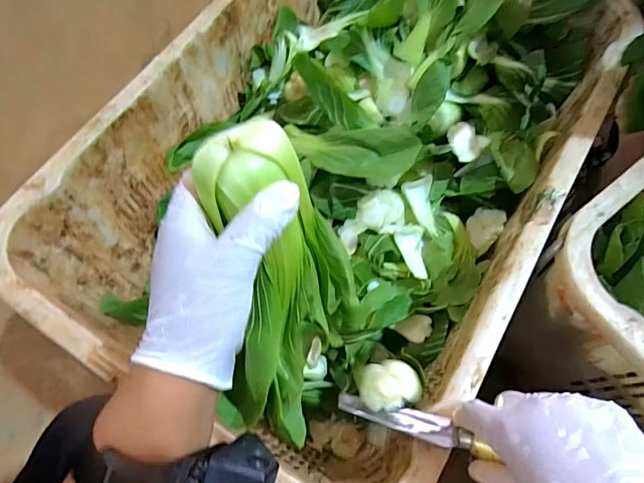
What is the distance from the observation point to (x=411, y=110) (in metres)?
0.53

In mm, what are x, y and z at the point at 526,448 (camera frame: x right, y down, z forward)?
(116, 118, 247)

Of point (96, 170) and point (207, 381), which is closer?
point (207, 381)

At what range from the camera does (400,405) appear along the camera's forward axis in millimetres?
353

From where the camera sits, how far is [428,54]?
0.53 metres

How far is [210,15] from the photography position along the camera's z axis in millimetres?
532

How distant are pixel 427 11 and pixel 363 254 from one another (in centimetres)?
29.9

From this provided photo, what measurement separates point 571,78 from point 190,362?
59.1cm

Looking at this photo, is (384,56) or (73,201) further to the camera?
(384,56)

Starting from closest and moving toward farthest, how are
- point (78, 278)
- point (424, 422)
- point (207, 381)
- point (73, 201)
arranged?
point (207, 381) → point (424, 422) → point (73, 201) → point (78, 278)

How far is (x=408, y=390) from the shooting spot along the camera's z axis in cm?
36.3

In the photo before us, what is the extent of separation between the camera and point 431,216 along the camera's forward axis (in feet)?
1.78

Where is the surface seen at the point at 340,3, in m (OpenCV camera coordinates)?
(0.026, -0.334, 0.609)

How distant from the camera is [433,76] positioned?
49.7 cm

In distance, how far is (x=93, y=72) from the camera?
967 mm

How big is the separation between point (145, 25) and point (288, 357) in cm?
104.3

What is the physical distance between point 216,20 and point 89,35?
24.81 inches

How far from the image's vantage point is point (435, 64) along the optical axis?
49.5cm

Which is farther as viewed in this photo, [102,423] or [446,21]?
[446,21]

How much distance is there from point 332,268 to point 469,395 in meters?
0.17

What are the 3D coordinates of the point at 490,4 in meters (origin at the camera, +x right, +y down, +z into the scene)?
(0.186, -0.261, 0.480)

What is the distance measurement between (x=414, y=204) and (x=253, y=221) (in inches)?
14.34

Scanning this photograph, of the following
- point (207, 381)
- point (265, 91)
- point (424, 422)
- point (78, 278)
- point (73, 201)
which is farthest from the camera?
point (265, 91)
